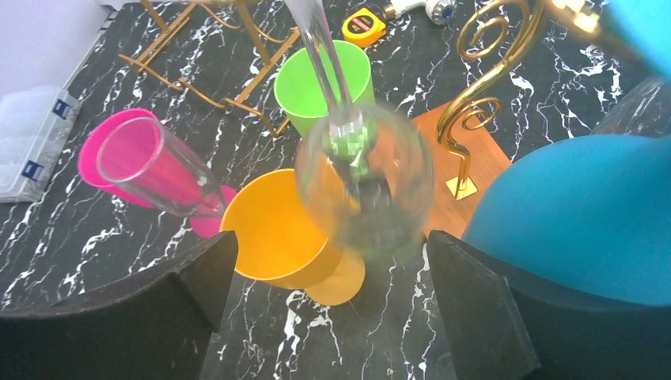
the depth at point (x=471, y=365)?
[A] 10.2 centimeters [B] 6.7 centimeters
A
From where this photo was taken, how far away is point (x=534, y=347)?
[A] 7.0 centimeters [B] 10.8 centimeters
A
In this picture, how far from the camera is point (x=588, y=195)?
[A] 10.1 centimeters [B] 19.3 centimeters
A
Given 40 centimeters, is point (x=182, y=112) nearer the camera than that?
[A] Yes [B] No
B
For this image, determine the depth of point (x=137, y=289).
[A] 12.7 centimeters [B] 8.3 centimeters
B
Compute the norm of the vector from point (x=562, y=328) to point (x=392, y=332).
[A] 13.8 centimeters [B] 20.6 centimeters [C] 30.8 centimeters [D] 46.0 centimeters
C
